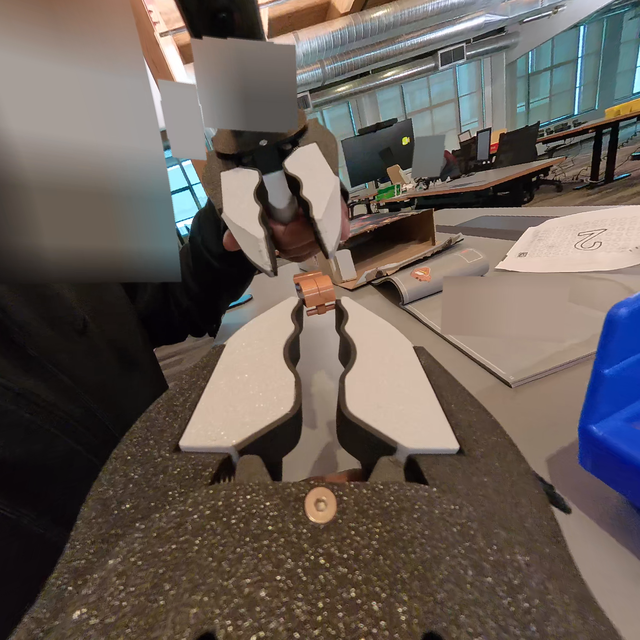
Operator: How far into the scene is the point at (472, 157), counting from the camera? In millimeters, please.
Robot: 3237 mm
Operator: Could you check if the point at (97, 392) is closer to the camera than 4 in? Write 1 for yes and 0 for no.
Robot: 0
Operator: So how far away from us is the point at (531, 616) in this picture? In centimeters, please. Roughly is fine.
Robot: 4 cm
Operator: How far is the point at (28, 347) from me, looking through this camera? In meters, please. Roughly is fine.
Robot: 0.18 m
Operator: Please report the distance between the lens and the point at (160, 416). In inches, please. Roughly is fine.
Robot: 3 in
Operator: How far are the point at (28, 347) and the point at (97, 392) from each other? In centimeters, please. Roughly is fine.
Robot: 5 cm
